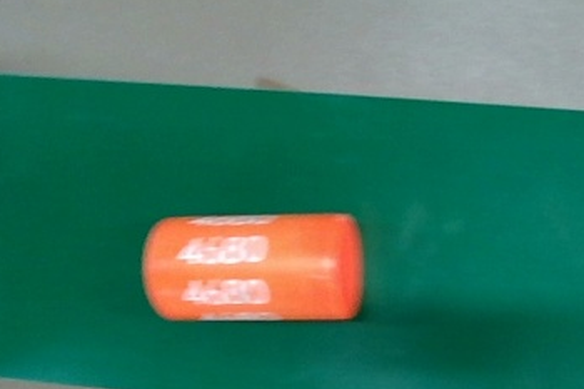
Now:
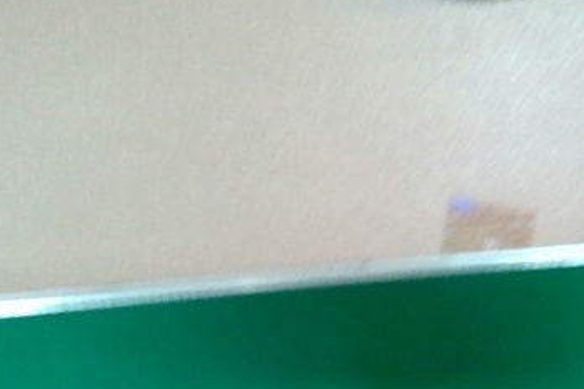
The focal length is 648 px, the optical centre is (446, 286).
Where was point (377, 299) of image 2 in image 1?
[164, 92]
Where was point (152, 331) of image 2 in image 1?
[53, 91]
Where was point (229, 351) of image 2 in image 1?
[89, 107]
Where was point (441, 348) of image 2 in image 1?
[191, 121]
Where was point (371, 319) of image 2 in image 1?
[160, 102]
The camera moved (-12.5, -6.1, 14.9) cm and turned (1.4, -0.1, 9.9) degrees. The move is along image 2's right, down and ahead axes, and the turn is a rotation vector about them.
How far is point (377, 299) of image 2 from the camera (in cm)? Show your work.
Match in image 1: (164, 92)
Lens distortion: small
Corrected for the turn = (164, 92) rotated by (-1.4, 0.1, -9.9) degrees = (139, 160)
Disparity in x = 139 - 377 = -238 px
Pixels from centre = 139 - 446 = -307 px
Depth = (focal length * move right - pixels from centre * move ahead) / disparity = (648 * (-12.5) - (-307) * 14.9) / (-238) = (-8100 - (-4574.3)) / (-238) = -3525.7 / (-238) = 14.8 cm
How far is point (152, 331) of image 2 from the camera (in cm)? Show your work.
Match in image 1: (53, 91)
Lens distortion: small
Corrected for the turn = (53, 91) rotated by (-1.4, 0.1, -9.9) degrees = (31, 178)
Disparity in y = 178 - 331 = -153 px
Pixels from centre = 178 - 286 = -108 px
Depth = (focal length * move down - pixels from centre * move ahead) / disparity = (648 * (-6.1) - (-108) * 14.9) / (-153) = (-3952.8 - (-1609.2)) / (-153) = -2343.6 / (-153) = 15.3 cm
